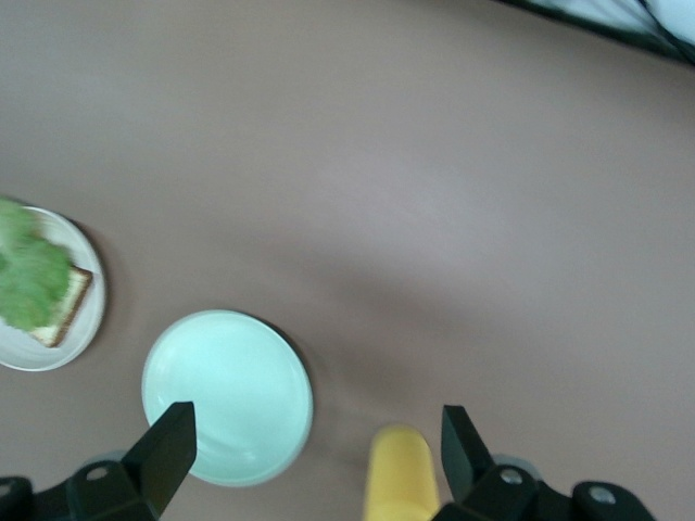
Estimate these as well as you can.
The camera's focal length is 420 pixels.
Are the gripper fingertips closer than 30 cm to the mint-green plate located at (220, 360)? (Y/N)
N
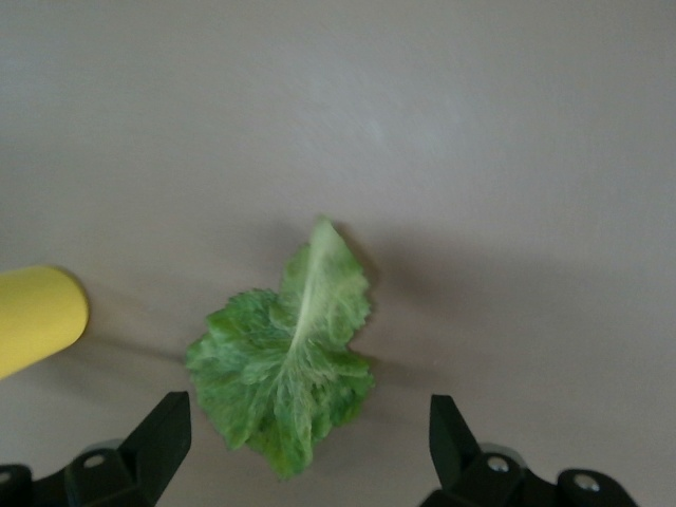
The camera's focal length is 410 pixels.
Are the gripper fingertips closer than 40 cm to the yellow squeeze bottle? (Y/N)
Y
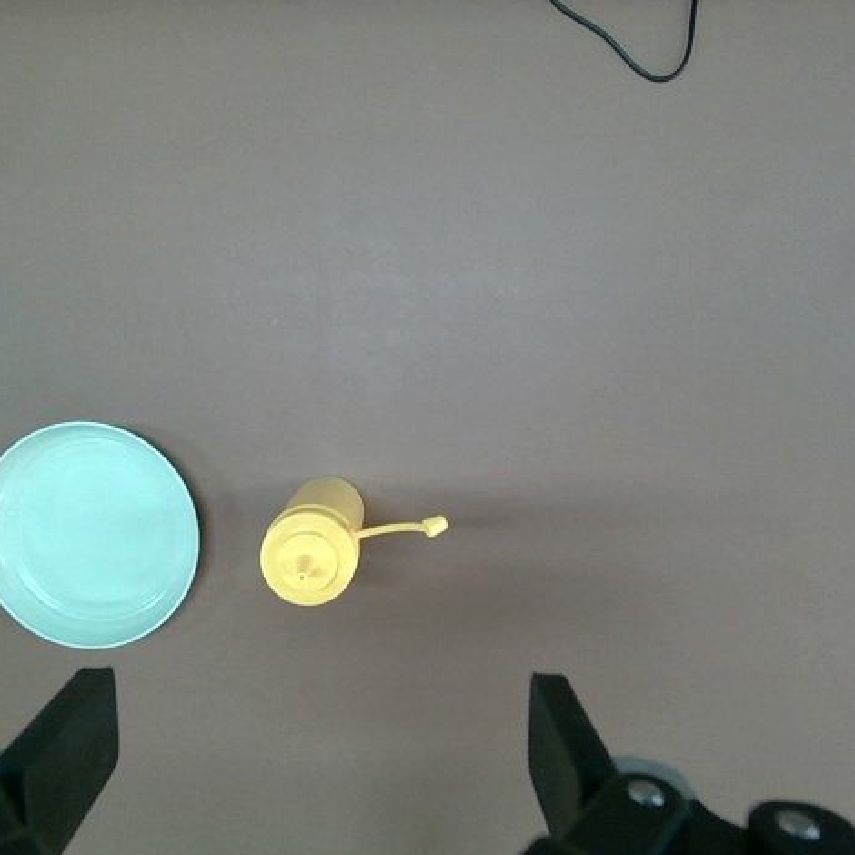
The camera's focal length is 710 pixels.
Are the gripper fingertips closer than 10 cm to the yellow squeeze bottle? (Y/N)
N
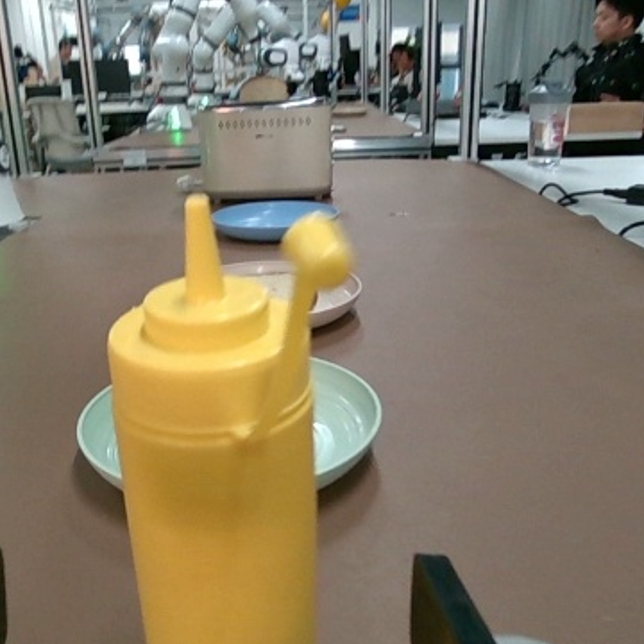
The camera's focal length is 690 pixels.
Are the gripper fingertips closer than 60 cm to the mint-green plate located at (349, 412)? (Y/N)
Y
